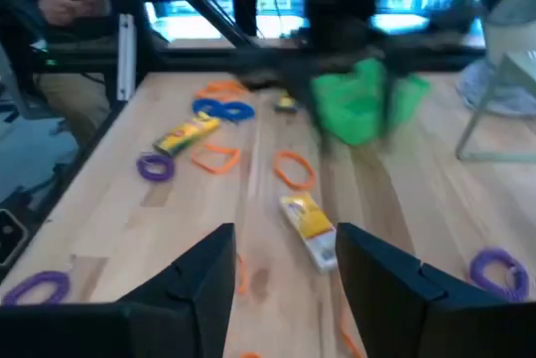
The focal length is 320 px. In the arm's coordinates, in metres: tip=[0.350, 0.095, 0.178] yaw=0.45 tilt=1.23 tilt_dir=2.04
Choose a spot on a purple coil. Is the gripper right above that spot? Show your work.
Purple coil: at (491, 255)
Where the gripper would land: below the picture
Error right in the picture ≈ 0.201 m
Error up in the picture ≈ 0.116 m
Picture right, in the arm's axes = (cos(yaw), sin(yaw)) = (cos(0.45), sin(0.45)) = (0.900, 0.435)
Picture up, in the arm's axes = (-sin(yaw), cos(yaw)) = (-0.435, 0.900)
Move = error right × picture right + error up × picture up = 0.201 × (0.900, 0.435) + 0.116 × (-0.435, 0.900) = (0.130, 0.192) m
New position = tip + move = (0.350, 0.095) + (0.130, 0.192) = (0.480, 0.287) m
Length of the move = √(0.130² + 0.192²) = 0.232 m
Lined up (within 0.02 m)? 0.232 ≥ 0.02, so no
